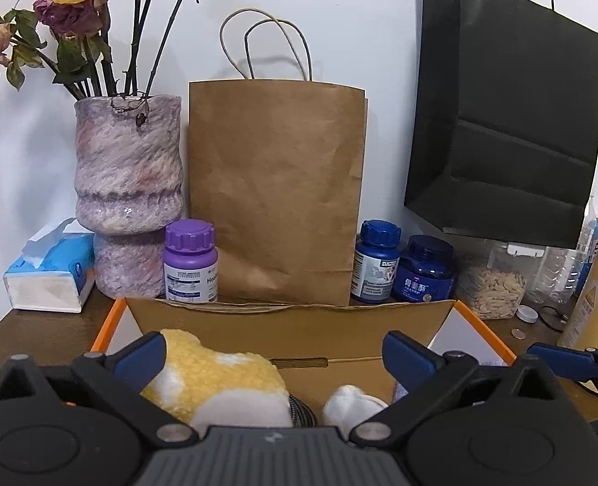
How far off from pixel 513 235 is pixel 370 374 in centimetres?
24.9

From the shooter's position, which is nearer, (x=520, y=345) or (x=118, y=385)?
(x=118, y=385)

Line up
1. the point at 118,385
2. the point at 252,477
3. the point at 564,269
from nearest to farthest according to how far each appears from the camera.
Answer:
the point at 252,477 < the point at 118,385 < the point at 564,269

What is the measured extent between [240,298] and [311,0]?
1.311ft

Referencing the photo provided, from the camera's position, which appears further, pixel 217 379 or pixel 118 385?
pixel 217 379

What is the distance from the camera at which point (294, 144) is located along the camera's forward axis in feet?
1.18

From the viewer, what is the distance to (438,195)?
36.9 centimetres

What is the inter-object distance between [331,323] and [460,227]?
0.19 meters

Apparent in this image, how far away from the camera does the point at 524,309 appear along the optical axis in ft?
1.48

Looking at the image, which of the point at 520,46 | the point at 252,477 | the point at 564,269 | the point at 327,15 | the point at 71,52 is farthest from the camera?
the point at 564,269

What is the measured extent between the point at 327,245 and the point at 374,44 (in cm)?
27.4

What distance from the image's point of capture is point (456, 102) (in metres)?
0.32

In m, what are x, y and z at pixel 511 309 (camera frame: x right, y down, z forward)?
(0.320, 0.097, 0.430)

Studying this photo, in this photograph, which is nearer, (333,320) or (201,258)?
(333,320)

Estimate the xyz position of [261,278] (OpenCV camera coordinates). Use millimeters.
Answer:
(-45, 43, 408)

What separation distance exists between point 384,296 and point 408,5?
408mm

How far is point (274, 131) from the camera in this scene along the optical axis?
0.36m

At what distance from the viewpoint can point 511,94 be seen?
1.034ft

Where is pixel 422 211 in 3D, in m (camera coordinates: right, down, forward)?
(0.158, -0.040, 0.412)

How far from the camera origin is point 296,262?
40.0 cm

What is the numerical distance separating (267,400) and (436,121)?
35.4 centimetres

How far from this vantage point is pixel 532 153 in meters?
0.34

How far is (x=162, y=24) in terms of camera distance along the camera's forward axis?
355 mm
